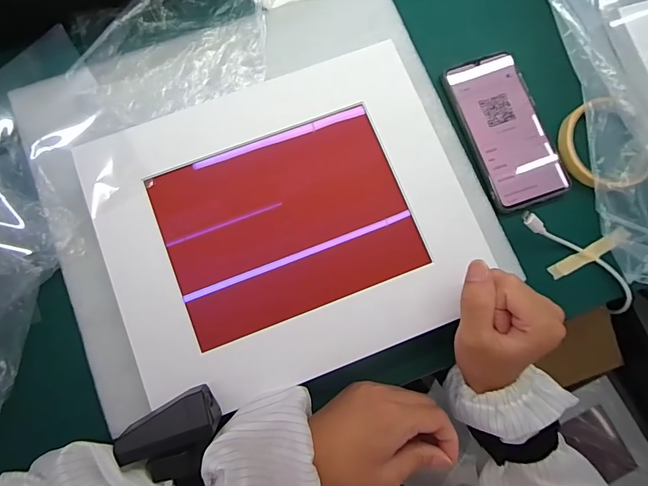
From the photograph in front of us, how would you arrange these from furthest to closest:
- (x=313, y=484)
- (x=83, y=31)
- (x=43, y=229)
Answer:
(x=83, y=31) → (x=43, y=229) → (x=313, y=484)

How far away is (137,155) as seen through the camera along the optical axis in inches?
12.61

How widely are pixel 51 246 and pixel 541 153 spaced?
1.456ft

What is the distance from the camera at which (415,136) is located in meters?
0.349

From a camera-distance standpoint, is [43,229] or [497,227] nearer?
[43,229]

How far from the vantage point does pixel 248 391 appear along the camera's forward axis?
0.944ft

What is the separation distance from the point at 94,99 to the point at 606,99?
1.500 ft

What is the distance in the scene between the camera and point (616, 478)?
0.949 metres

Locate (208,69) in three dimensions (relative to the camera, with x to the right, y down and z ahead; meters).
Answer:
(-0.109, -0.163, 0.356)

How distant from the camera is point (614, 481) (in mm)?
951

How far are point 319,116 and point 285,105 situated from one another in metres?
0.034

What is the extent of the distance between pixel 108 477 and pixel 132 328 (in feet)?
0.333

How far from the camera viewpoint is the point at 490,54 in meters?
0.393

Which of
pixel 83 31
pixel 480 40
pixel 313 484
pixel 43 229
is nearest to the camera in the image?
pixel 313 484

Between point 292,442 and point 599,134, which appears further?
point 599,134

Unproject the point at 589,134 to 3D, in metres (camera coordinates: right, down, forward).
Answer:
(0.235, -0.097, 0.375)

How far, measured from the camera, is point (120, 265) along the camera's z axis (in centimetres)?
29.7

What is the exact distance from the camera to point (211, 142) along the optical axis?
13.36 inches

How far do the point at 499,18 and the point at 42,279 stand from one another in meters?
0.483

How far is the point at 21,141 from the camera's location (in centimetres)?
32.2

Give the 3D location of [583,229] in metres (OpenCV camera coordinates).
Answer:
(0.232, -0.012, 0.378)

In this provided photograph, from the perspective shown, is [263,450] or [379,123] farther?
[379,123]

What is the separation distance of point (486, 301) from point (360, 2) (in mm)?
304
